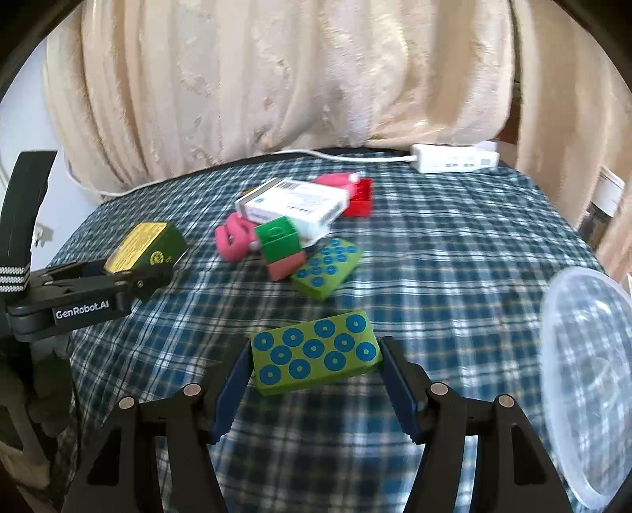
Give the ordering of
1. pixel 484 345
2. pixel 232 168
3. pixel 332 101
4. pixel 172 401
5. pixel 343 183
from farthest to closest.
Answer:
1. pixel 232 168
2. pixel 332 101
3. pixel 343 183
4. pixel 484 345
5. pixel 172 401

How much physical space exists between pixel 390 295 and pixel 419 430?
131 mm

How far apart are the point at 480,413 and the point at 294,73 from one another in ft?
1.646

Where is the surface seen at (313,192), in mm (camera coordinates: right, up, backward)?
(-4, 84, -231)

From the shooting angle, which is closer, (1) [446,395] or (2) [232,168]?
(1) [446,395]

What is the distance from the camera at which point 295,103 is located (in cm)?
35.5

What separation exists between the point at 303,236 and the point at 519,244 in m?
0.242

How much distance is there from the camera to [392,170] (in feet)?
1.169

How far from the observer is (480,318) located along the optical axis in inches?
6.17

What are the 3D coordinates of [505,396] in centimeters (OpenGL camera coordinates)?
(6.8, -4.3, -6.1)

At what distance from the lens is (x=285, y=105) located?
1.221 ft

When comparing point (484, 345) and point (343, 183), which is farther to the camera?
point (343, 183)

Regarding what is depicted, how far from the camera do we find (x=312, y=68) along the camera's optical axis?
0.278 metres

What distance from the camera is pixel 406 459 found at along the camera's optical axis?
0.101 metres

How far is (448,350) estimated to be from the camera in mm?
145

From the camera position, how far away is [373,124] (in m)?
0.356
